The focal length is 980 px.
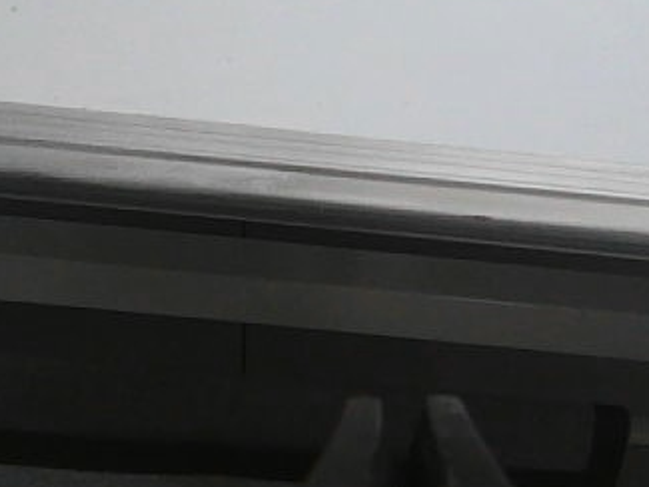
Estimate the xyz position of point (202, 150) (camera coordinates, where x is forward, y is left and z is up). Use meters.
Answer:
(0.239, 0.029, 0.022)

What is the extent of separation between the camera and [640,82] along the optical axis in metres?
0.236

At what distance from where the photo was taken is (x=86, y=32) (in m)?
0.246

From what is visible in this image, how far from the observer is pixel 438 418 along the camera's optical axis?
0.106 meters

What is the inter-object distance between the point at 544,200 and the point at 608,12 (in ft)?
0.168

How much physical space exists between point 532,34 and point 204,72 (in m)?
0.082

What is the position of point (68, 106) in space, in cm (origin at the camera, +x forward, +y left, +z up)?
(24.4, 6.2, 3.3)

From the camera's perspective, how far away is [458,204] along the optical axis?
0.761 ft

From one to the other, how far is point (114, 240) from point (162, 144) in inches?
1.20

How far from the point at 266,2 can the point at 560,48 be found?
0.243 ft

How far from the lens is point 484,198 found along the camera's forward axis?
9.17 inches

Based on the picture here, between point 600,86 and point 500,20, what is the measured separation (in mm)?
30

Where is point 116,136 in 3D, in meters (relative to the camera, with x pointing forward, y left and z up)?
(0.241, 0.050, 0.026)

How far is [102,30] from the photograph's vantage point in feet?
0.807

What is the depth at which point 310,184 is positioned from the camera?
9.27 inches

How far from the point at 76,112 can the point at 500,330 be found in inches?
4.91

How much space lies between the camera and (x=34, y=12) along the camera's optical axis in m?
0.247

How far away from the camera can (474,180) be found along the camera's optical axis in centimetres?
23.5
